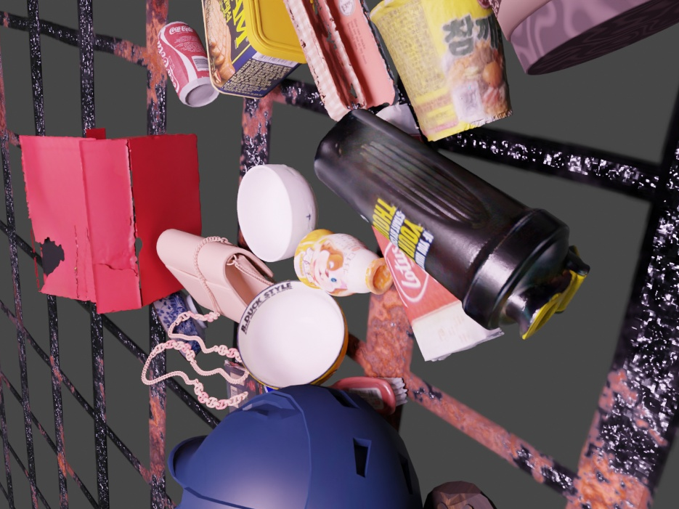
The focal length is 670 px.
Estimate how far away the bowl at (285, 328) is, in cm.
71.9
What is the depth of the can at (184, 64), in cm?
82.5
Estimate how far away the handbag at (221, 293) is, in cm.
77.9
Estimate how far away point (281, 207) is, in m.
0.704
